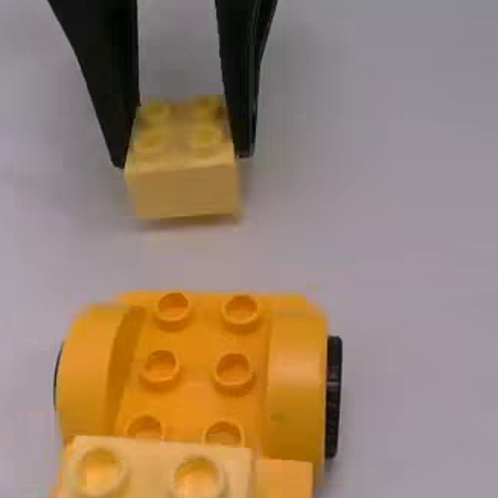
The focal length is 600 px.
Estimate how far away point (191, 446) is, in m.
0.102
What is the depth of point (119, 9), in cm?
18.8
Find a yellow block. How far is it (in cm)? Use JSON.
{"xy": [180, 168], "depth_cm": 17.0}
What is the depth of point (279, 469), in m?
0.113
